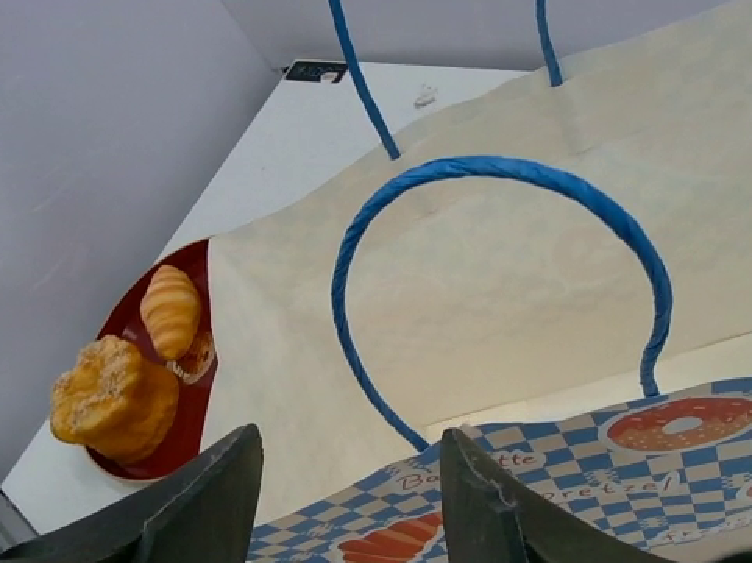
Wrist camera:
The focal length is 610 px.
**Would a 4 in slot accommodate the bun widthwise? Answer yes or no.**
No.

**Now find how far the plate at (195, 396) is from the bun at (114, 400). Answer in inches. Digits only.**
3.4

